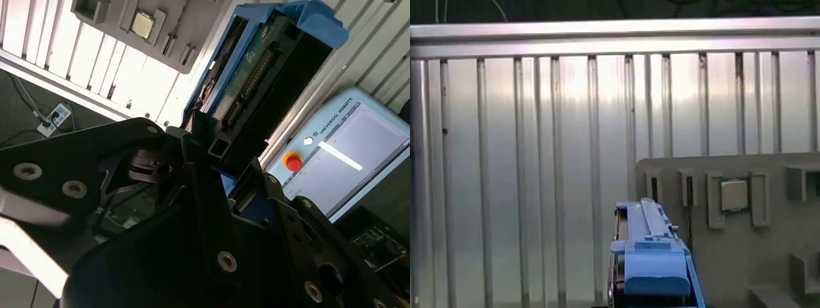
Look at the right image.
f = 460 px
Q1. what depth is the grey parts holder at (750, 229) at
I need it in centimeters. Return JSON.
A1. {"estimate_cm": 48.7}

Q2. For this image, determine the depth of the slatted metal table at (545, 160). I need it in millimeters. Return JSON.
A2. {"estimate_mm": 493}

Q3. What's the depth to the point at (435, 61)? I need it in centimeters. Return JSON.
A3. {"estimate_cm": 49.1}

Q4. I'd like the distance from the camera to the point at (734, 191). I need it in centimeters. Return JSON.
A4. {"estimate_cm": 47.7}

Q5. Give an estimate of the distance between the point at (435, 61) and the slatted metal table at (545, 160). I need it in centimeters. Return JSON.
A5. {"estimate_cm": 15.8}

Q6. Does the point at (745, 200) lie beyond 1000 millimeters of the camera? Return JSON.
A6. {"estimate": false}

